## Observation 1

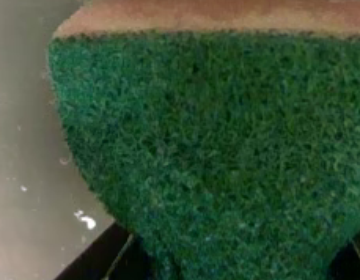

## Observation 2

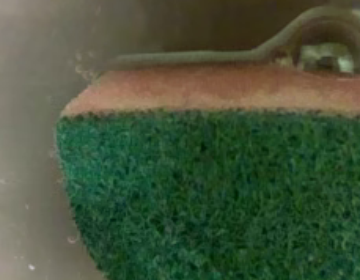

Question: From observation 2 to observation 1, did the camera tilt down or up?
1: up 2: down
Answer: 2

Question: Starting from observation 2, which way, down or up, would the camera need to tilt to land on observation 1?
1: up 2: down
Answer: 2

